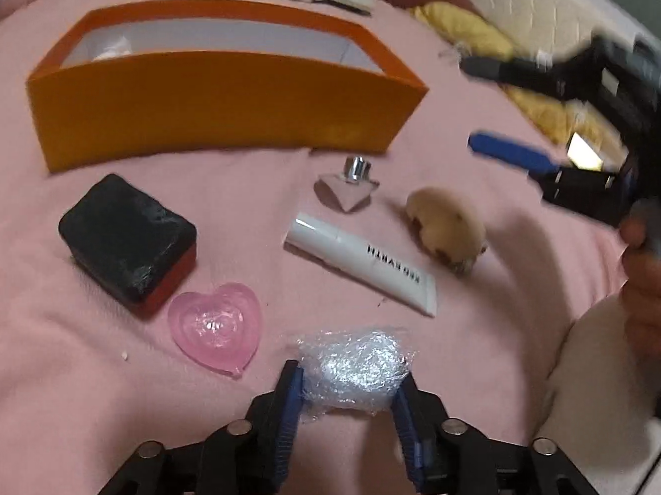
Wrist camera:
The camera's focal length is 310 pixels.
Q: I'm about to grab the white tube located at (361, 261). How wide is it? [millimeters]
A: 20
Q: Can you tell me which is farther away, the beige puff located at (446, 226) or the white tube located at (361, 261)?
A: beige puff
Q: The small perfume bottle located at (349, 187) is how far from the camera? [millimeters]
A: 164
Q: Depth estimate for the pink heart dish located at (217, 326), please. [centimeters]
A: 11.4
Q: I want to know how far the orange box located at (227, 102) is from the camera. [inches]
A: 5.1
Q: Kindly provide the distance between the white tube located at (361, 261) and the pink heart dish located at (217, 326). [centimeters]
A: 7.4
